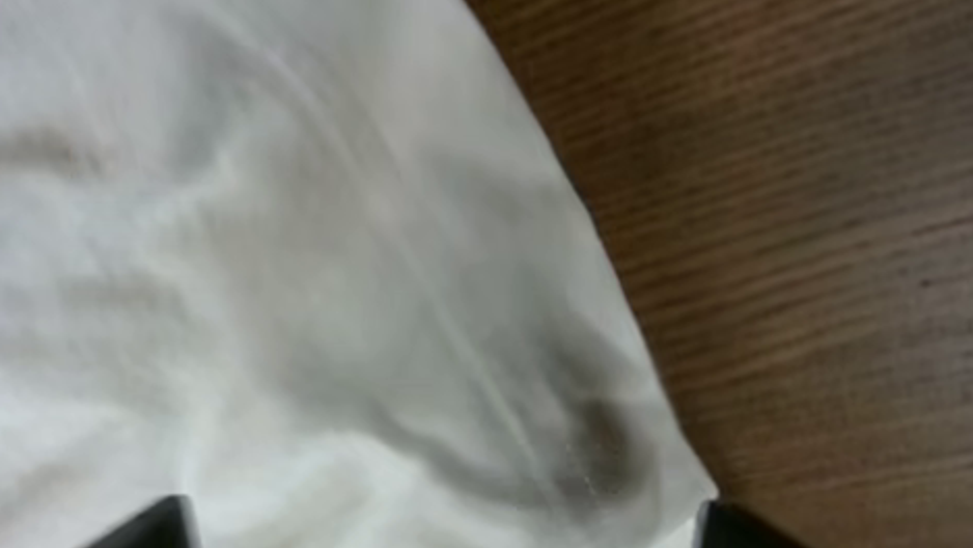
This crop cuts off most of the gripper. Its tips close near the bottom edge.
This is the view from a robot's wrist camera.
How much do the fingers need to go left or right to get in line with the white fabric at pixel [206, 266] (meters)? From here, 0.048m left.
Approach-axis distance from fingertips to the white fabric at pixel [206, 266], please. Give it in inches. Around 1.8in forward.
